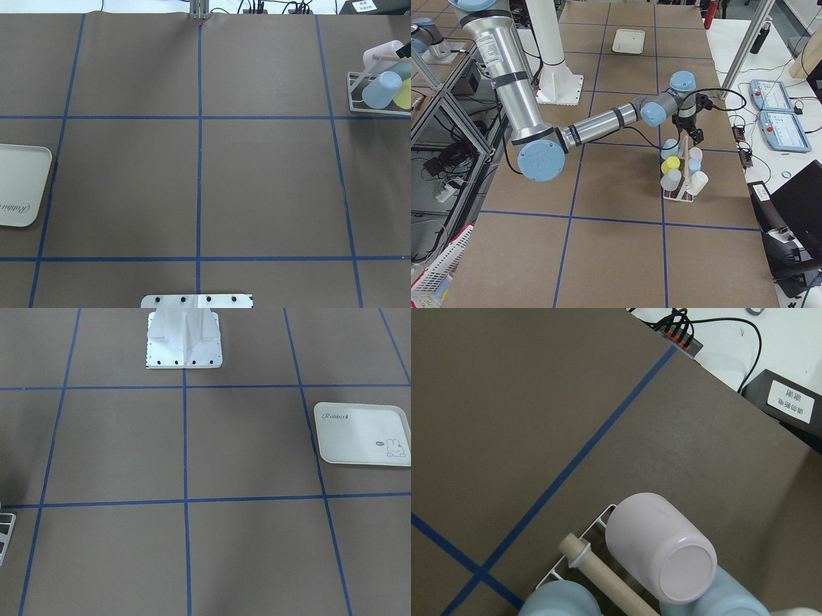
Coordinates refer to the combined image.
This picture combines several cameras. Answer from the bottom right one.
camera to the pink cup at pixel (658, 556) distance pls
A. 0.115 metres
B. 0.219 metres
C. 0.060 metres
B
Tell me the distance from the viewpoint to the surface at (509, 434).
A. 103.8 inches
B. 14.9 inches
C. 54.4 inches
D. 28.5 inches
B
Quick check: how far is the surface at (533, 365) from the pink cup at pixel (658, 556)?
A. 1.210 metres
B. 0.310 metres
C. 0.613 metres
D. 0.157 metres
B
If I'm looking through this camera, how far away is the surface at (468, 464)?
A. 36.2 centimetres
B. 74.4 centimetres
A
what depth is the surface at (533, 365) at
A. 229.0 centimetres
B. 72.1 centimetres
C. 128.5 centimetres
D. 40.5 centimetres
D
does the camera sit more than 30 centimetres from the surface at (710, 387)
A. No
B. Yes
B
